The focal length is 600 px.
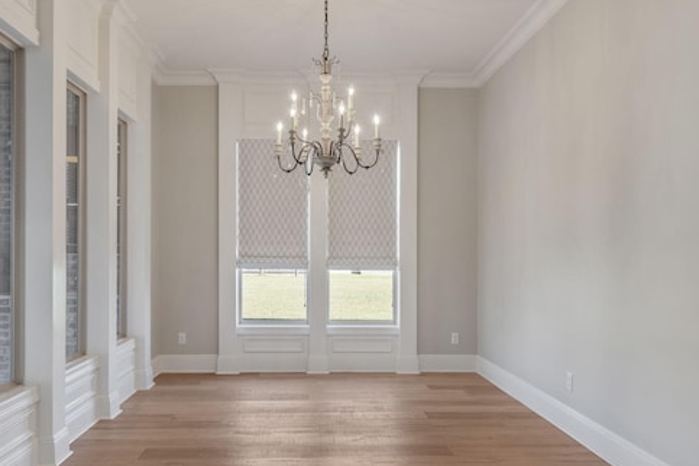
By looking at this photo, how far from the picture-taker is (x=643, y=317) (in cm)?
335

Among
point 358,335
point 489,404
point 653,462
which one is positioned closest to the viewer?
point 653,462

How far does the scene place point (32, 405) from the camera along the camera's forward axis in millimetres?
3416

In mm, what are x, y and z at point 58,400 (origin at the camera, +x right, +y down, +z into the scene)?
(-1783, 1024, 3603)

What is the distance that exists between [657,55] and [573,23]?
1184mm

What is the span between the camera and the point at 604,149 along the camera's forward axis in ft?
12.5

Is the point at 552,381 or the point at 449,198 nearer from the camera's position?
the point at 552,381

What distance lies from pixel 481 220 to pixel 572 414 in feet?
8.87

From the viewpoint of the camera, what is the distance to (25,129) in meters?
3.52

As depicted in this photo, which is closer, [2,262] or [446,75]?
[2,262]

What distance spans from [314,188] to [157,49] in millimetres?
2073

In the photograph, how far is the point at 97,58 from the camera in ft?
14.9

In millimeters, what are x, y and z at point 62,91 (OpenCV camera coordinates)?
(-1773, -871, 3712)

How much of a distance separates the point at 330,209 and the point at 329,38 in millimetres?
1889

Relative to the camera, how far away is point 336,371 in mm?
6510

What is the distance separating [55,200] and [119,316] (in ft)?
6.99

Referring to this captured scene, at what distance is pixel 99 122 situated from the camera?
4.55 meters

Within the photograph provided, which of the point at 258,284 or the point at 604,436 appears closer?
the point at 604,436

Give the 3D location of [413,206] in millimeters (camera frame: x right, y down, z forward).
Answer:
(687, -286, 6566)

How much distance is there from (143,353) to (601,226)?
4.09 metres

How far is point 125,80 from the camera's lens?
17.0 ft

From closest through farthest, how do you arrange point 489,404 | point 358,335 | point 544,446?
point 544,446
point 489,404
point 358,335

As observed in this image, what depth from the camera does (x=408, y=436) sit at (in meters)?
4.20
